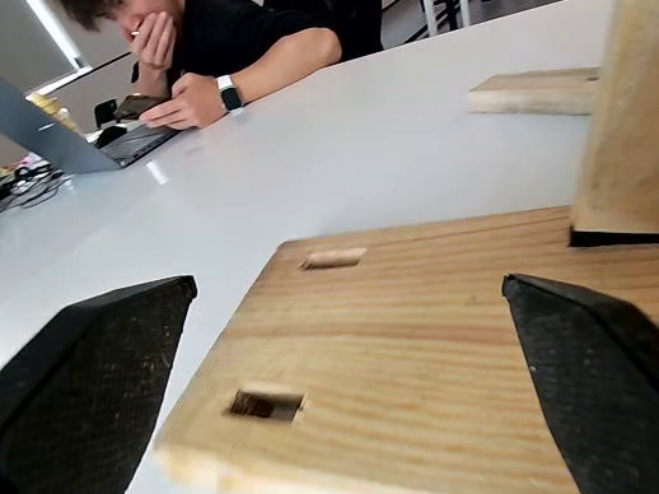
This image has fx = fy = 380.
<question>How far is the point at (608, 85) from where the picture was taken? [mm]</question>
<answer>137</answer>
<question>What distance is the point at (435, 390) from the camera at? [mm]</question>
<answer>131</answer>
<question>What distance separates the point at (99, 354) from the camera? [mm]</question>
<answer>64</answer>
